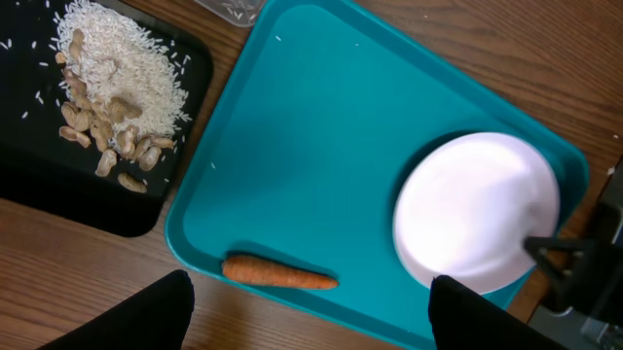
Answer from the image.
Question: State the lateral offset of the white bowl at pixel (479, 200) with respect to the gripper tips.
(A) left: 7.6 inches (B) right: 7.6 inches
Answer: B

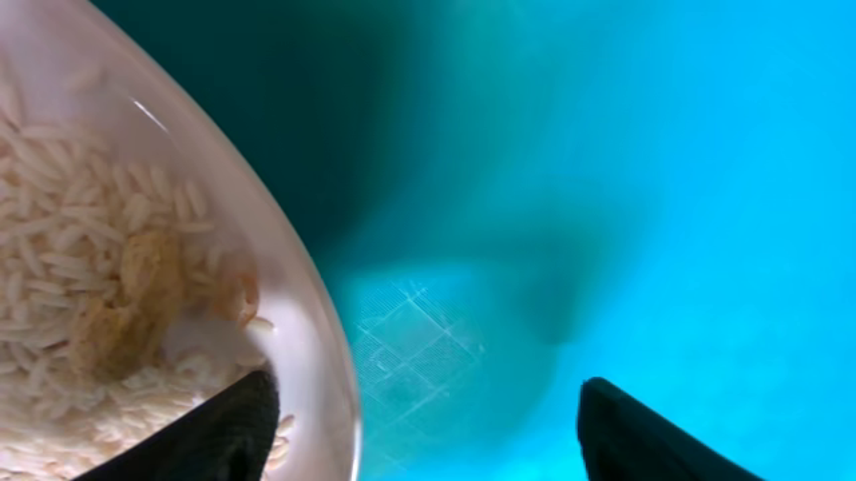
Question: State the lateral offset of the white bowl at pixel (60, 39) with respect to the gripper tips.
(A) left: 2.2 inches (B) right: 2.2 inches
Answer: A

